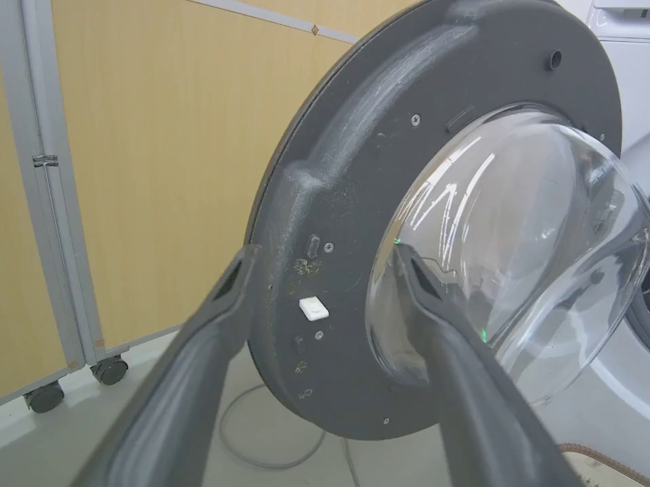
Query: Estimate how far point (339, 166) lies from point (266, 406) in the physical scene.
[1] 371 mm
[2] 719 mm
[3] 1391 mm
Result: [2]
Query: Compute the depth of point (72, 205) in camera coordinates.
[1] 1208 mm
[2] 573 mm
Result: [2]
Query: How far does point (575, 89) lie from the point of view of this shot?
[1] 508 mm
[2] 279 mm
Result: [2]
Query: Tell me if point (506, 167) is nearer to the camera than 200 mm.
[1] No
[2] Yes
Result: [1]
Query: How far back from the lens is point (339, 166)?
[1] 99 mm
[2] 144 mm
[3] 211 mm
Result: [3]
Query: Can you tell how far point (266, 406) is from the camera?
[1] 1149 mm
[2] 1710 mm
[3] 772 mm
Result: [3]
